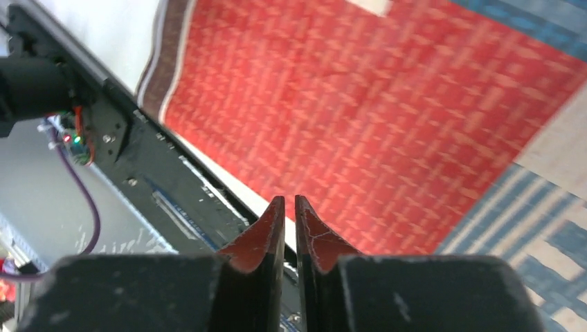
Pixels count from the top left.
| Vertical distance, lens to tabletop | 19.7 cm. |
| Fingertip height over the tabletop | 7.9 cm. |
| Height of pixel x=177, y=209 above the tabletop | 0.0 cm. |
